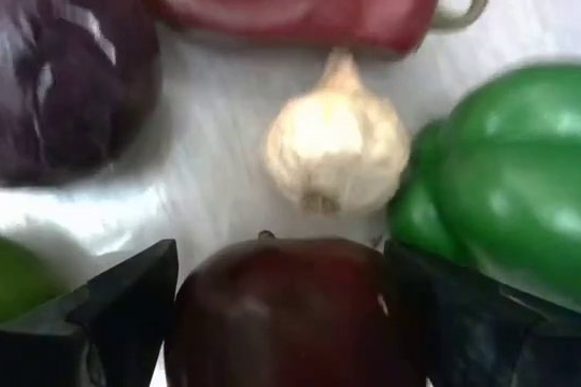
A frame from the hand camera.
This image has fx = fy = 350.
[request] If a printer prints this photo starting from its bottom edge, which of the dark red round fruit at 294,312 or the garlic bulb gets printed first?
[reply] The dark red round fruit.
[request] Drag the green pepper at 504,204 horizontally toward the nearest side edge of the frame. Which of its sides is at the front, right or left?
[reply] Right.
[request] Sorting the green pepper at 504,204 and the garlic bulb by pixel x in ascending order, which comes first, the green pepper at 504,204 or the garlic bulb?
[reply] The garlic bulb.
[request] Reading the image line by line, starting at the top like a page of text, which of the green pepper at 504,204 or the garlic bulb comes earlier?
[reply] The garlic bulb.
